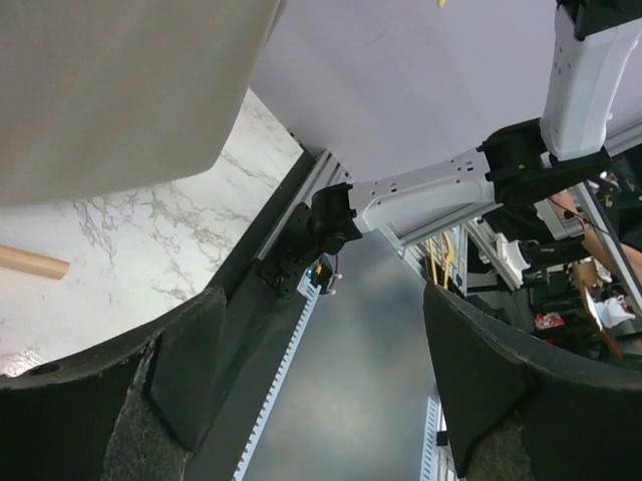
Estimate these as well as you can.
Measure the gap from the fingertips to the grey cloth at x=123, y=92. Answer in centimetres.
It's 28.9 cm.
